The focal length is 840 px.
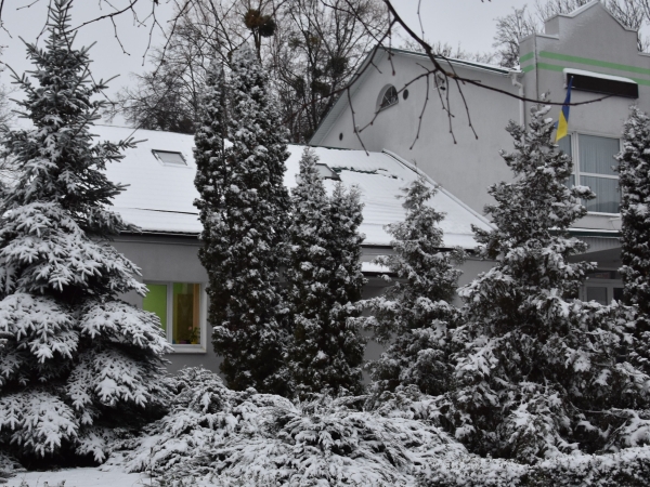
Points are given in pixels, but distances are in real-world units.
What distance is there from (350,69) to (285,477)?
465cm

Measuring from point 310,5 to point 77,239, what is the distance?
24.7ft

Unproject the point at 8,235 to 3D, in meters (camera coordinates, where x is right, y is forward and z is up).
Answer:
(-4.30, 11.15, 0.11)

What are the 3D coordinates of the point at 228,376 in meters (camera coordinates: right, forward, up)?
(-1.71, 14.73, -2.34)

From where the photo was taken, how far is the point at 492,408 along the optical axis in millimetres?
10559

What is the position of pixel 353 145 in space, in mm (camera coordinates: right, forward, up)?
(900, 26948, 3125)

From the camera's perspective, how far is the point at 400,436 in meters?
9.18

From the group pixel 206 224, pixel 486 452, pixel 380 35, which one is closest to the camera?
pixel 380 35

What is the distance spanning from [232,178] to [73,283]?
518cm

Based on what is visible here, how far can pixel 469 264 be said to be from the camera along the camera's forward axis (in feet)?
62.8

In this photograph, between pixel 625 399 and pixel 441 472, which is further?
pixel 625 399

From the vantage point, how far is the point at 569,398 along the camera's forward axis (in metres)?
10.6

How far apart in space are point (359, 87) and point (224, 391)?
52.3 feet

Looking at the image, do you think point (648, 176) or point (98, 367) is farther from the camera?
point (648, 176)

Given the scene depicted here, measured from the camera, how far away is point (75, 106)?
1160cm

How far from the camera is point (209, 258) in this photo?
50.2 feet

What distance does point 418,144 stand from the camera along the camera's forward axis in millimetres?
23561

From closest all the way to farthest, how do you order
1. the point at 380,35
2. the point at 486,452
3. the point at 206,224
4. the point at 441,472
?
1. the point at 380,35
2. the point at 441,472
3. the point at 486,452
4. the point at 206,224

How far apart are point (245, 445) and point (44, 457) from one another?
2808 millimetres

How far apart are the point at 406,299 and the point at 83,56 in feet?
19.8

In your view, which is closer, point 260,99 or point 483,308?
point 483,308

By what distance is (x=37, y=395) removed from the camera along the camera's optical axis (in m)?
10.2

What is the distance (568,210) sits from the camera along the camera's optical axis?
1131 cm
